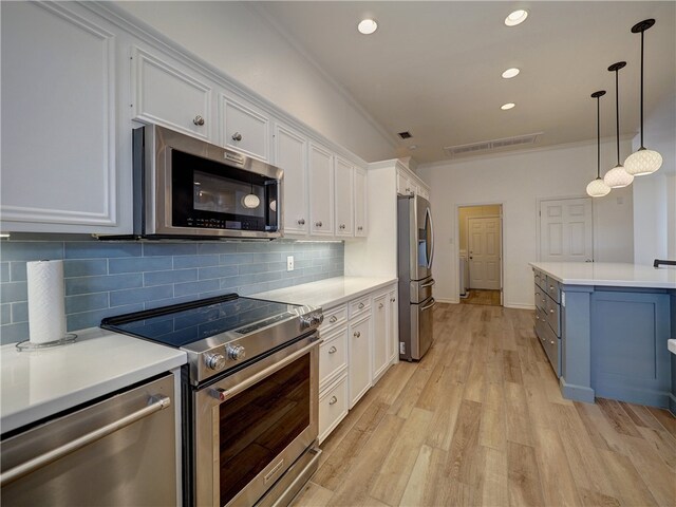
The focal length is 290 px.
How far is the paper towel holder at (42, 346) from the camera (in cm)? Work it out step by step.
Opposite edges: (15, 348), (77, 337)
True span: about 22.3 cm
Apparent span = sqrt((77 - 15)^2 + (348 - 337)^2) = 63 px
Distance = focal length * true span / apparent span = 290 * 22.3 / 63 = 102.7 cm
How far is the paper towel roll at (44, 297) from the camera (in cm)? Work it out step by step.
Opposite edges: (45, 260), (48, 343)
True span: about 29.0 cm
Apparent span = sqrt((48 - 45)^2 + (343 - 260)^2) = 83 px
Distance = focal length * true span / apparent span = 290 * 29.0 / 83 = 101.3 cm
